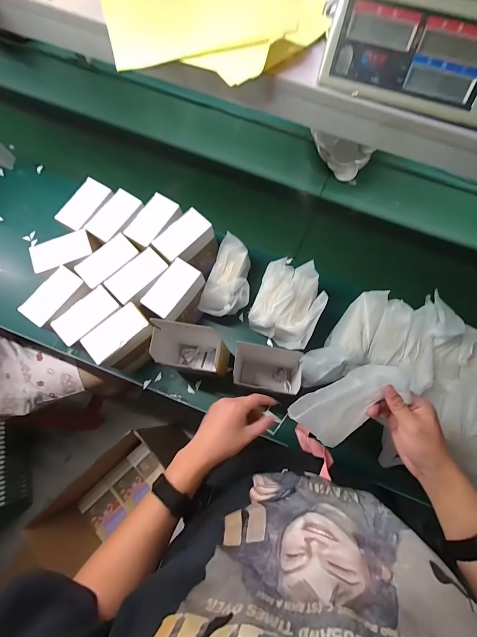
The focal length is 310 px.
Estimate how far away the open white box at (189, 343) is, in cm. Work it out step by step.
Edge pixels: (150, 341), (230, 353)
Real size ≈ 16.6 cm
Size in the image = √((230 − 150)² + (353 − 341)²) = 81 px
Depth = focal length × real size / size in the image = 310 × 16.6 / 81 = 63.5 cm
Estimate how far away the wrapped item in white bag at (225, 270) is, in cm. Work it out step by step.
Edge pixels: (238, 238), (209, 315)
Real size ≈ 19.7 cm
Size in the image = √((238 − 209)² + (315 − 238)²) = 82 px
Depth = focal length × real size / size in the image = 310 × 19.7 / 82 = 74.5 cm
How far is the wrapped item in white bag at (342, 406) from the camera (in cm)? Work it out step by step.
Edge pixels: (305, 429), (403, 370)
Real size ≈ 16.1 cm
Size in the image = √((403 − 305)² + (429 − 370)²) = 114 px
Depth = focal length × real size / size in the image = 310 × 16.1 / 114 = 43.8 cm
